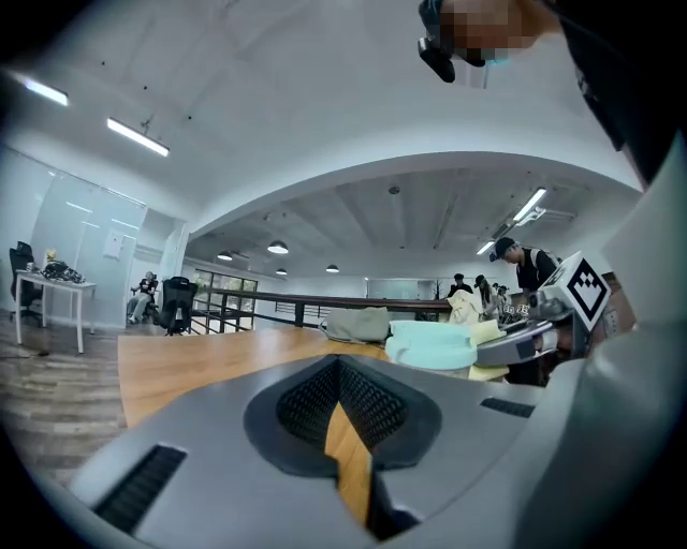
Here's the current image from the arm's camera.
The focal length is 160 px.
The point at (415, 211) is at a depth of 156 inches.
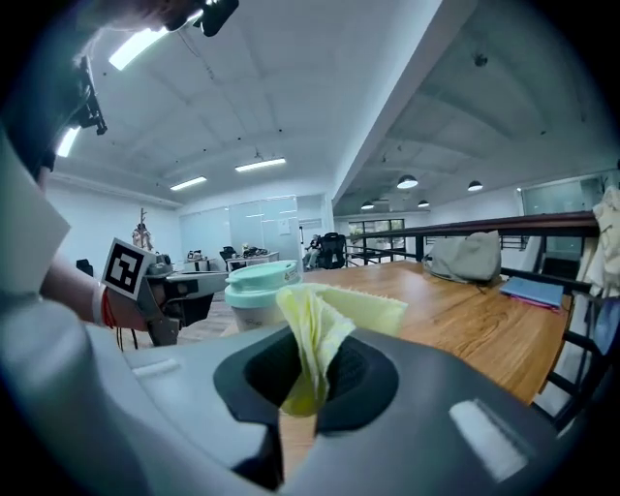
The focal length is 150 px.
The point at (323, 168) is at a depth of 167 inches.
